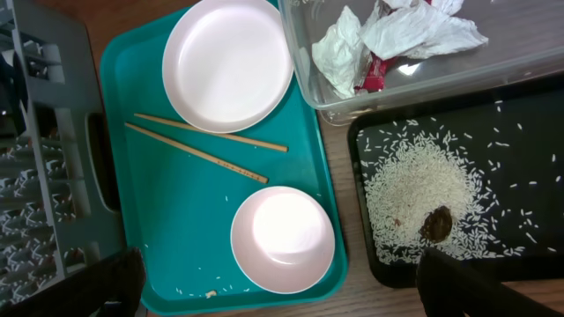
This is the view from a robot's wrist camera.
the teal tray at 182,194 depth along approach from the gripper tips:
27.2 centimeters.
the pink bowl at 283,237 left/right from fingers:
0.3 centimeters right.
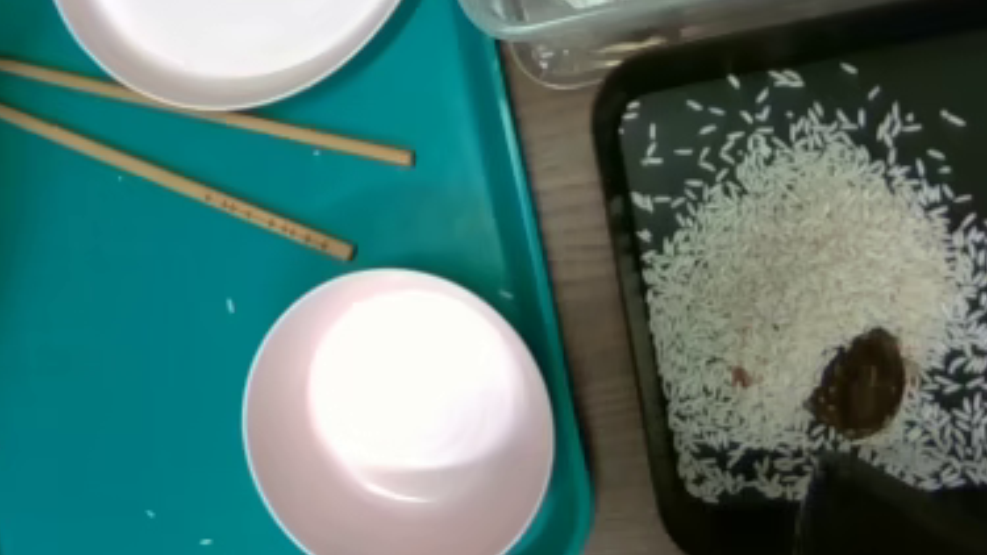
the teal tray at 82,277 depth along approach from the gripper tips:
27.7 centimeters.
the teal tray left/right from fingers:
14.7 centimeters left.
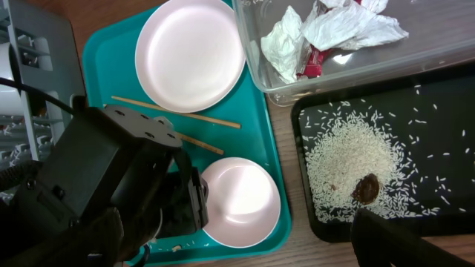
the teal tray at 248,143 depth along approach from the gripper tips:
25.4 centimeters.
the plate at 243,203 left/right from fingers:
1.0 centimeters right.
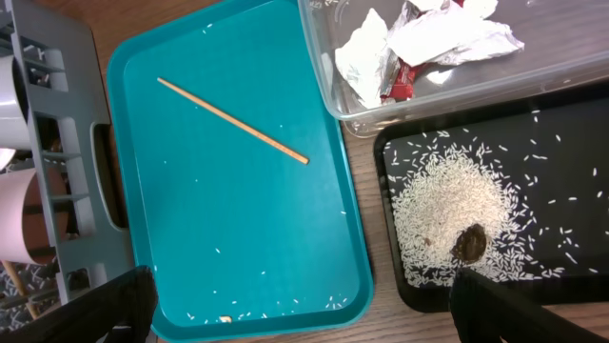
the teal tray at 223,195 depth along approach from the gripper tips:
27.5 centimeters.
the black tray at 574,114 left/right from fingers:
26.6 centimeters right.
